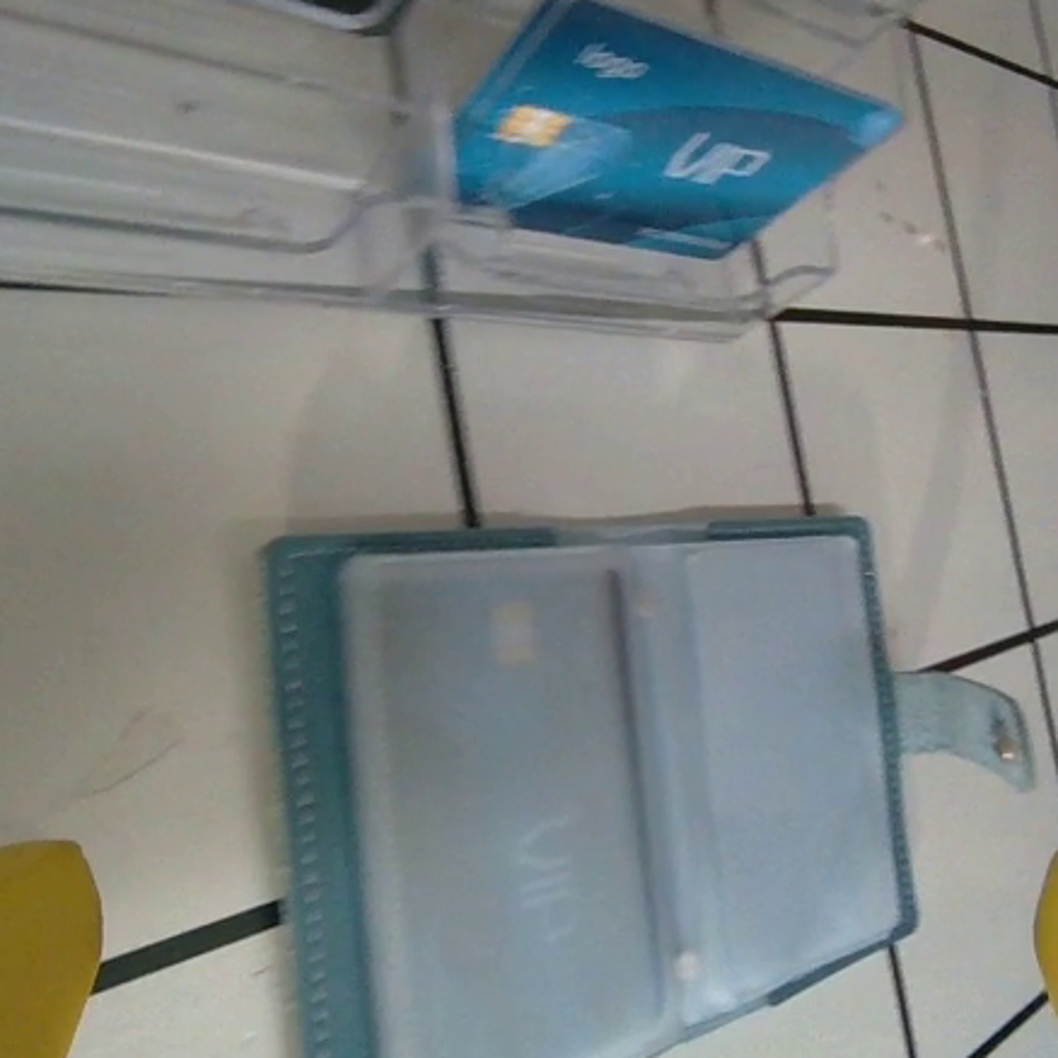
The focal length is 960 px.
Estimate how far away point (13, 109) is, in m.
0.139
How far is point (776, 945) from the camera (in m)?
0.199
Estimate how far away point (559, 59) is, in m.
0.145
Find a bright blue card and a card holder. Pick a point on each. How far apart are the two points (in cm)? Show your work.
Bright blue card: at (665, 143), depth: about 17.2 cm
Card holder: at (593, 805), depth: about 17.4 cm
Difference across the image: about 12.1 cm
Depth difference = 17.4 - 17.2 = 0.2 cm
Total distance = sqrt(difference across the image^2 + depth difference^2) = sqrt(12.1^2 + 0.2^2) = 12.1 cm
